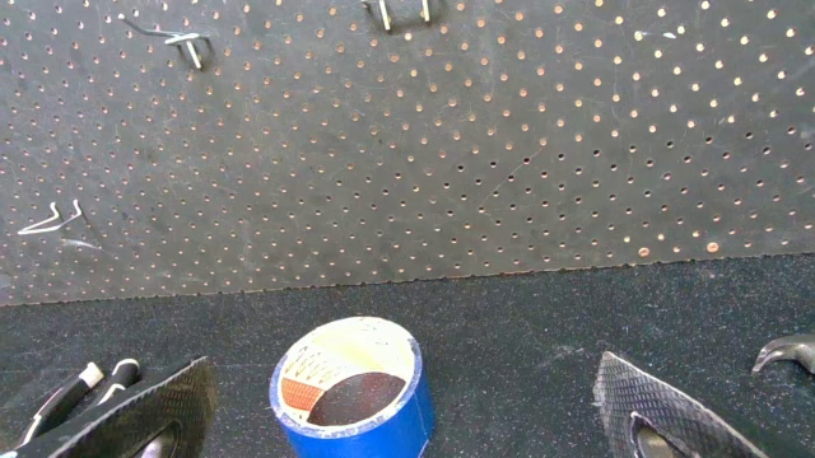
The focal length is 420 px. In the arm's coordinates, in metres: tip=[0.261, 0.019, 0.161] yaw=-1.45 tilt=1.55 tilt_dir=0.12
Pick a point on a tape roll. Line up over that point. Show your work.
Tape roll: at (354, 387)
Going straight down, the gripper lands: below the image
Offset right in the image ≈ -0.065 m
Offset up in the image ≈ 0.128 m
Image right, in the arm's axes = (cos(yaw), sin(yaw)) = (cos(-1.45), sin(-1.45)) = (0.121, -0.993)
Image up, in the arm's axes = (-sin(yaw), cos(yaw)) = (0.993, 0.121)
Move = offset right · image right + offset up · image up = -0.065 · (0.121, -0.993) + 0.128 · (0.993, 0.121) = (0.119, 0.080) m
Goal = tip + move = (0.261, 0.019) + (0.119, 0.080) = (0.380, 0.099) m
Distance to move = √(0.119² + 0.080²) = 0.143 m
Lined up before moving (within 0.02 m)? 0.143 ≥ 0.02, so no
